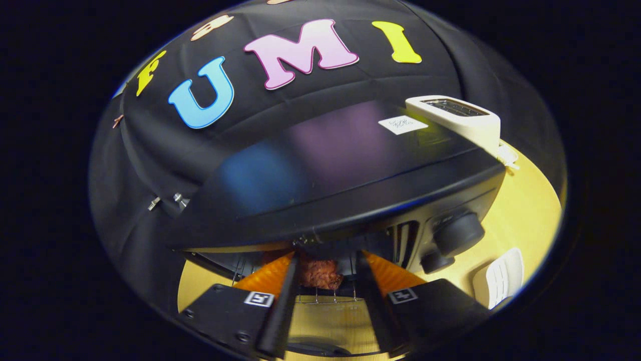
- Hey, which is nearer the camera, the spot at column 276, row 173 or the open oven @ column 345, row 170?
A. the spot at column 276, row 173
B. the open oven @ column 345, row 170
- B.
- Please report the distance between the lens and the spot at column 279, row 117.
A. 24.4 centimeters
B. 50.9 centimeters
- B.
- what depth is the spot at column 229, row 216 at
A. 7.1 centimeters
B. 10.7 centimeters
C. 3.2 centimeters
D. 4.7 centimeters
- B.
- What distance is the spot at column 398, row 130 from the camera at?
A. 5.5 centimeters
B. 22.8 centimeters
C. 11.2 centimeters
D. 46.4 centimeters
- C.
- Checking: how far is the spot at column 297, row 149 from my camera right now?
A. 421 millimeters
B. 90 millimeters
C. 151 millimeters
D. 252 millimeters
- C.
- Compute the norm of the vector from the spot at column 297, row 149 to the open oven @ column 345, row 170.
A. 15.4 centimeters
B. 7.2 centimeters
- B.
